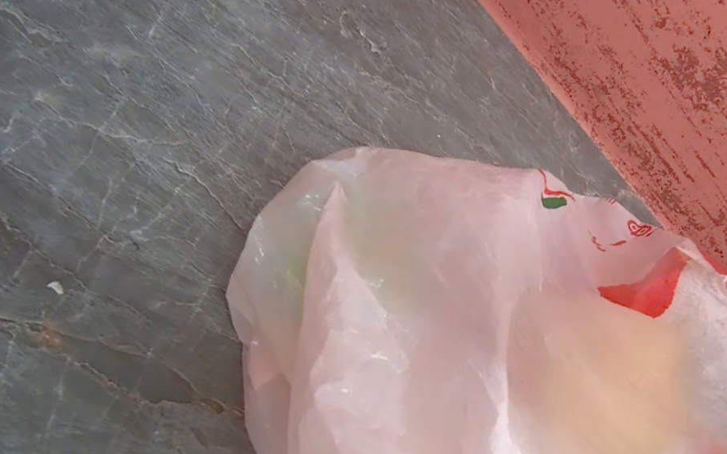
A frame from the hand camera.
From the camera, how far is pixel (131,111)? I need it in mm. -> That's 301 millimetres.
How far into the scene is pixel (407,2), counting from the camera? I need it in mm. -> The depth is 505 millimetres.
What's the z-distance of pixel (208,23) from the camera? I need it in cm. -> Its depth is about 36.1 centimetres.
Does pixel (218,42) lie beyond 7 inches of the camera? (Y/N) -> Y
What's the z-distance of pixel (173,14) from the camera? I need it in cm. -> Roughly 35.0 centimetres.
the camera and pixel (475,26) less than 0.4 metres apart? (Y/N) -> N
